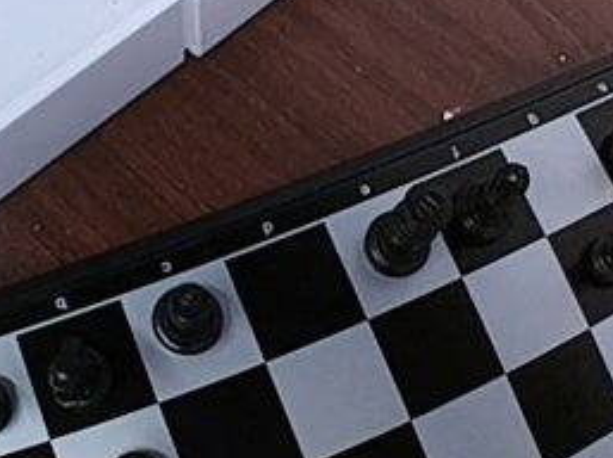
**Question:** How distant is pixel <63, 115> from pixel <199, 8>, in metres?
**Answer:** 0.053 metres

**Question:** Compute the depth of pixel <442, 65> in camera coordinates. (in metres)
**Answer:** 0.280 metres

**Question:** is pixel <223, 34> behind pixel <63, 115> depth-wise
(yes/no)
**Answer:** Yes

**Question:** Measure how much further back pixel <287, 34> is relative to pixel <199, 8>. (in metres)
**Answer:** 0.037 metres

**Question:** How much distance separates the camera from pixel <471, 258>, in metres?
**Answer:** 0.242 metres

**Question:** In this picture, how far from the camera is pixel <349, 122>, in metres?
**Answer:** 0.269 metres

